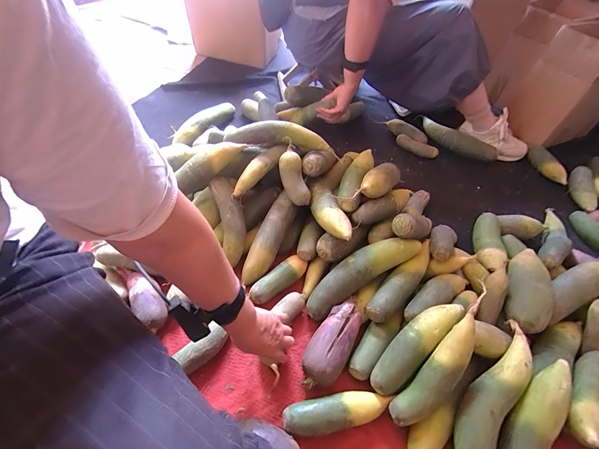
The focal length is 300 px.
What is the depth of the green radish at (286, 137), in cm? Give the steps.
Endpoints: (223, 136), (333, 149)
True size ≈ 25.4 cm
Size in the image = √((333 - 223)² + (149 - 136)²) = 111 px
Distance from the camera = focal length × true size / size in the image = 300 × 25.4 / 111 = 68.6 cm
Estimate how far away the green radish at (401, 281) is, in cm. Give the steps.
Endpoints: (429, 240), (370, 320)
True size ≈ 20.5 cm
Size in the image = √((429 - 370)² + (320 - 240)²) = 99 px
Distance from the camera = focal length × true size / size in the image = 300 × 20.5 / 99 = 62.1 cm
